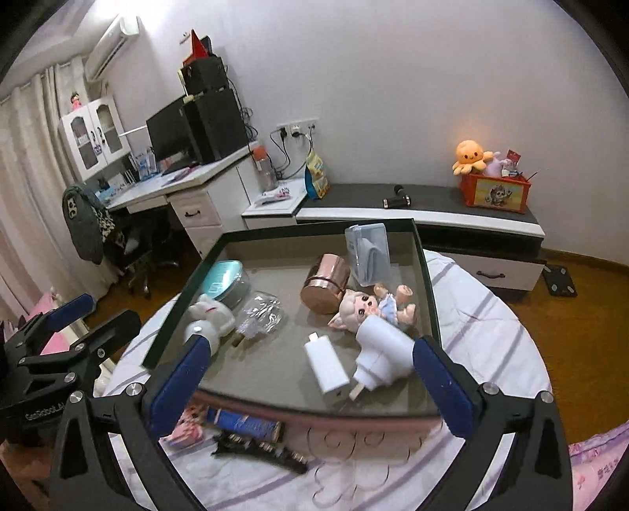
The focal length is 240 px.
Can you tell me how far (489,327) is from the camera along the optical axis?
0.204 metres

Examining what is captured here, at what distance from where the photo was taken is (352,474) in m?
0.142

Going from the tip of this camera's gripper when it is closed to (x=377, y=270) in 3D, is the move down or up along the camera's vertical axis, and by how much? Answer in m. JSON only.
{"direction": "up", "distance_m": 0.035}

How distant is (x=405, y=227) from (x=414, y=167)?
3.356ft

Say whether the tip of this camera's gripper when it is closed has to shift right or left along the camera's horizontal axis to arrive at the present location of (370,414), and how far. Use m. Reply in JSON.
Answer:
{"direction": "right", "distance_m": 0.038}

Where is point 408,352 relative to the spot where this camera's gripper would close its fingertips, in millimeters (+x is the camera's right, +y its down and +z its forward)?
(75, 27, 39)

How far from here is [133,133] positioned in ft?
4.989

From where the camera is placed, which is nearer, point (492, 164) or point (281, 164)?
point (492, 164)

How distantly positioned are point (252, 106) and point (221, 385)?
4.661 ft

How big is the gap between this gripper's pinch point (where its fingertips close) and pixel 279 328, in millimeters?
151

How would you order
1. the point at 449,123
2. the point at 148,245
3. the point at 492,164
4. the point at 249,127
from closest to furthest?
1. the point at 492,164
2. the point at 449,123
3. the point at 249,127
4. the point at 148,245

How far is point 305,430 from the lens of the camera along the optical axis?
182 mm

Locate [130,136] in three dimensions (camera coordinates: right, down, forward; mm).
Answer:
(-1699, -1256, 1562)

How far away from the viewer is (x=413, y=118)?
3.036 feet

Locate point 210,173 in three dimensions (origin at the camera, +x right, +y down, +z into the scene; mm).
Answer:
(-452, -438, 980)

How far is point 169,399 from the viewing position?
6.7 cm

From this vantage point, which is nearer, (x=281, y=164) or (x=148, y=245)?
(x=281, y=164)

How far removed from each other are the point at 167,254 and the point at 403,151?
1899 mm

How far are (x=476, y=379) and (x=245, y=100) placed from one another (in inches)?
60.59

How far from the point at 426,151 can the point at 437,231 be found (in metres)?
0.443

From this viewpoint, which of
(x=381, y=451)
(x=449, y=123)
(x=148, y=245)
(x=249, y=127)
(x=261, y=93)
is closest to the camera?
(x=381, y=451)

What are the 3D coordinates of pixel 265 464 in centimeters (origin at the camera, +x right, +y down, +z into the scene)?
(-4.0, 17.3, 16.1)

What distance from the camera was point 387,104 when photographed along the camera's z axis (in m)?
0.925

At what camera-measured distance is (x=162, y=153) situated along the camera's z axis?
53.62 inches

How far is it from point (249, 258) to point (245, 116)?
1248 millimetres

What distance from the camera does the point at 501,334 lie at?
19.2 cm

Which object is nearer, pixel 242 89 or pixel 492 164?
pixel 492 164
